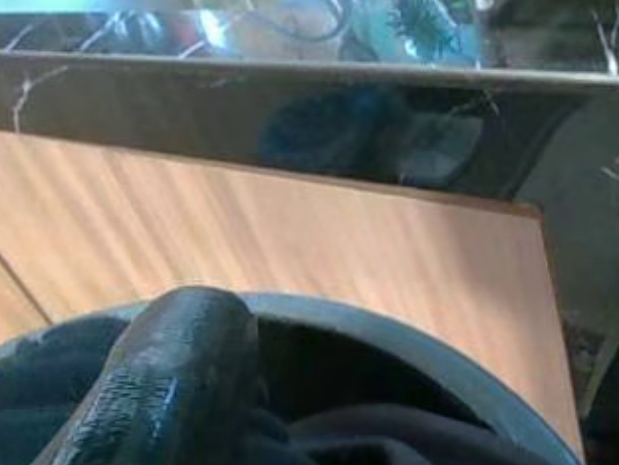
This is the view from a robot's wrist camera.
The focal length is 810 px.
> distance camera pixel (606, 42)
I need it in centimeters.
42.4 cm.
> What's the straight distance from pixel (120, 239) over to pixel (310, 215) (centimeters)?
37.8 cm.
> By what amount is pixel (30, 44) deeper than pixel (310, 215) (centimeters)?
13.9 cm.
